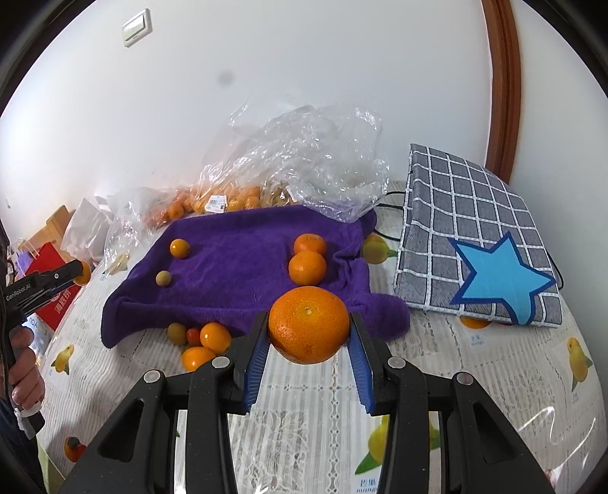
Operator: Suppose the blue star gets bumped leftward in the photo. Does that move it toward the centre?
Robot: Yes
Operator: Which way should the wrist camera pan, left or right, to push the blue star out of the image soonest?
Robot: Left
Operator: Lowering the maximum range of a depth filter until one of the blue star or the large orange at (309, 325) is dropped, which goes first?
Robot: The blue star
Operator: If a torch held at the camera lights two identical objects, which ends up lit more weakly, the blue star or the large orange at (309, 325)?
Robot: The blue star
